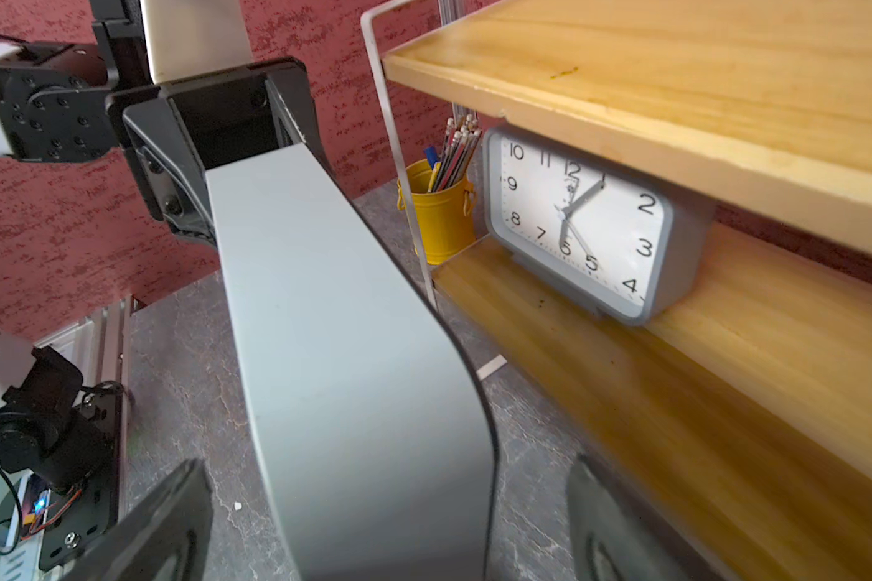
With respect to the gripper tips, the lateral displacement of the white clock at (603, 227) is fourteen centimetres to the right.
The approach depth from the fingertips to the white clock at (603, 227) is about nineteen centimetres.
